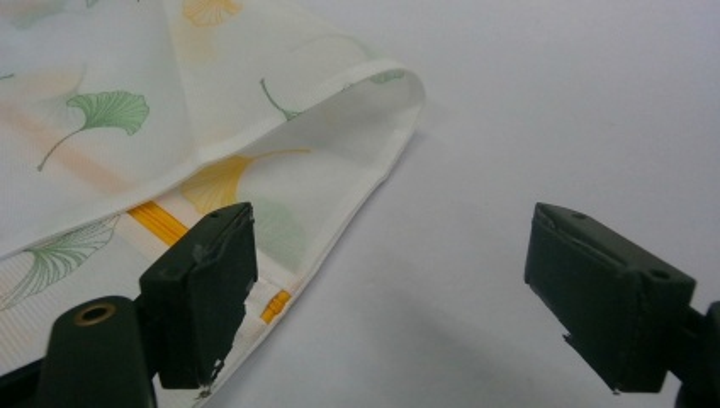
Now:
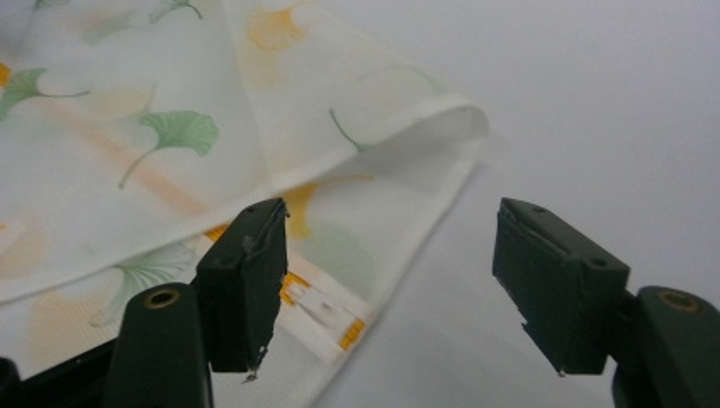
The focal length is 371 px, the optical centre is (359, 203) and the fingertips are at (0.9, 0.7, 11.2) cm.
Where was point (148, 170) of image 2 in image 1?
[71, 151]
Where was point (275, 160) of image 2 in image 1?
[204, 133]
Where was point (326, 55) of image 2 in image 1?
[261, 28]
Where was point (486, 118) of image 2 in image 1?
[422, 83]
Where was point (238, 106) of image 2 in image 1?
[171, 83]
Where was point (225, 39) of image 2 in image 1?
[161, 20]
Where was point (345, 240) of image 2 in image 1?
[276, 212]
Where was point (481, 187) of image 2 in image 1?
[420, 156]
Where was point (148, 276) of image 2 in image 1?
[61, 258]
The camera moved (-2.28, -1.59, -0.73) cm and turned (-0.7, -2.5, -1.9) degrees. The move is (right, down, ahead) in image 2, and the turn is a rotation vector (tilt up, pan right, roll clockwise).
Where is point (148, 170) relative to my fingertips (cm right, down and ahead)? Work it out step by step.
In image 1: (71, 151)
Lens distortion: small
With the camera's turn undone = (71, 151) rotated by (0.7, 2.5, 1.9) degrees = (97, 139)
Disparity in x = 97 - 148 = -51 px
Pixels from centre = 97 - 359 = -262 px
Depth = (focal length * move right - pixels from centre * move ahead) / disparity = (371 * (-2.28) - (-262) * (-0.73)) / (-51) = (-845.88 - 191.26) / (-51) = -1037.14 / (-51) = 20.3 cm
Right of the camera = (x - centre x) * depth / focal length = (148 - 359) * 20.3 / 371 = -11.5 cm
Down from the camera = (y - centre y) * depth / focal length = (170 - 203) * 20.3 / 371 = -1.8 cm
From the fingertips = (right, down, depth) - fingertips = (-11.5, -1.8, 20.3) - (0.9, 0.7, 11.2) = (-12.4, -2.5, 9.1) cm
Would the fingertips close on that exact spot? no
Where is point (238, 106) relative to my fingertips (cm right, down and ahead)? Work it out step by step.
In image 1: (171, 83)
Lens distortion: small
With the camera's turn undone = (171, 83) rotated by (0.7, 2.5, 1.9) degrees = (194, 75)
Disparity in x = 194 - 238 = -44 px
Pixels from centre = 194 - 359 = -165 px
Depth = (focal length * move right - pixels from centre * move ahead) / disparity = (371 * (-2.28) - (-165) * (-0.73)) / (-44) = (-845.88 - 120.45) / (-44) = -966.33 / (-44) = 22.0 cm
Right of the camera = (x - centre x) * depth / focal length = (238 - 359) * 22.0 / 371 = -7.2 cm
Down from the camera = (y - centre y) * depth / focal length = (106 - 203) * 22.0 / 371 = -5.8 cm
From the fingertips = (right, down, depth) - fingertips = (-7.2, -5.8, 22.0) - (0.9, 0.7, 11.2) = (-8.1, -6.5, 10.8) cm
Would the fingertips close on that exact spot? no
